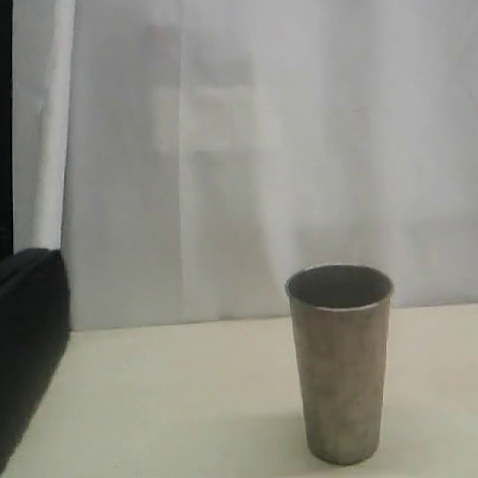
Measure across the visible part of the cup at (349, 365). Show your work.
True span ≈ 7.2 cm
Opposite edges: (297, 365), (385, 365)
Span in pixels = 385 − 297 = 88 px
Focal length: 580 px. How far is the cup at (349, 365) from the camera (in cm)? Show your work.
Distance = focal length × true span / span in pixels = 580 × 7.2 / 88 = 47.5 cm
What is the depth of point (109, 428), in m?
0.54
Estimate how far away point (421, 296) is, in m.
0.75
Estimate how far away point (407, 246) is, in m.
0.73
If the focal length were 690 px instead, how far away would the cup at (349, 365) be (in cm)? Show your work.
Distance = focal length × true span / span in pixels = 690 × 7.2 / 88 = 56.5 cm
